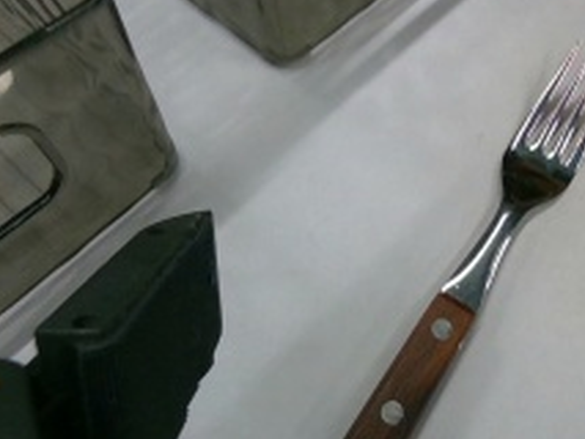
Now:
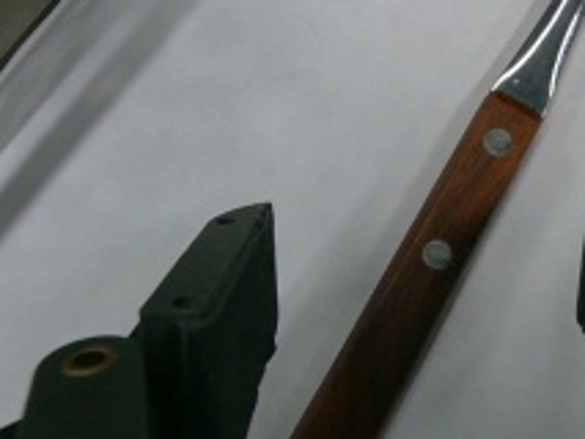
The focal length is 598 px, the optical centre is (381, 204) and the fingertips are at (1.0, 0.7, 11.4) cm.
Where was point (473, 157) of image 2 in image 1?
[423, 339]
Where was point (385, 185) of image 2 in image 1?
[356, 359]
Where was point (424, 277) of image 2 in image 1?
[381, 432]
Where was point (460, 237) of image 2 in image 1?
[410, 400]
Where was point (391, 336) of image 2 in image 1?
out of view
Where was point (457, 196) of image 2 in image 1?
[410, 367]
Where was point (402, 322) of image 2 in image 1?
out of view
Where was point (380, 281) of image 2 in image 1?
[345, 436]
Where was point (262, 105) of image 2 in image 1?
[268, 293]
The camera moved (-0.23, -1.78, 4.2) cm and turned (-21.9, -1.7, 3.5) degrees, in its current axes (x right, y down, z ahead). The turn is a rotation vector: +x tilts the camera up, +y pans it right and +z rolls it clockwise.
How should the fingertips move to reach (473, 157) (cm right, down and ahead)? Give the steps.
In image 1: (423, 339)
Lens distortion: small
Without the rotation = (423, 339) rotated by (21.9, 1.7, -3.5) degrees = (442, 104)
Parallax in y = 104 - 157 = -53 px
Pixels from centre = 104 - 204 = -100 px
Depth = (focal length * move down - pixels from centre * move ahead) / parallax = (598 * (-1.78) - (-100) * 4.2) / (-53) = (-1064.44 - (-420)) / (-53) = -644.44 / (-53) = 12.2 cm
Right of the camera = (x - centre x) * depth / focal length = (473 - 381) * 12.2 / 598 = 1.9 cm
Down from the camera = (y - centre y) * depth / focal length = (157 - 204) * 12.2 / 598 = -1.0 cm
Offset = (right, down, depth) - fingertips = (1.9, -1.0, 12.2) - (1.0, 0.7, 11.4) = (0.9, -1.7, 0.8) cm
Between the fingers? maybe
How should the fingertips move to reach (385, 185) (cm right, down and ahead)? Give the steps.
In image 1: (356, 359)
Lens distortion: small
Without the rotation = (356, 359) rotated by (21.9, 1.7, -3.5) degrees = (377, 127)
Parallax in y = 127 - 185 = -58 px
Pixels from centre = 127 - 204 = -77 px
Depth = (focal length * move down - pixels from centre * move ahead) / parallax = (598 * (-1.78) - (-77) * 4.2) / (-58) = (-1064.44 - (-323.4)) / (-58) = -741.04 / (-58) = 12.8 cm
Right of the camera = (x - centre x) * depth / focal length = (385 - 381) * 12.8 / 598 = 0.1 cm
Down from the camera = (y - centre y) * depth / focal length = (185 - 204) * 12.8 / 598 = -0.4 cm
Offset = (right, down, depth) - fingertips = (0.1, -0.4, 12.8) - (1.0, 0.7, 11.4) = (-0.9, -1.1, 1.4) cm
Between the fingers? no
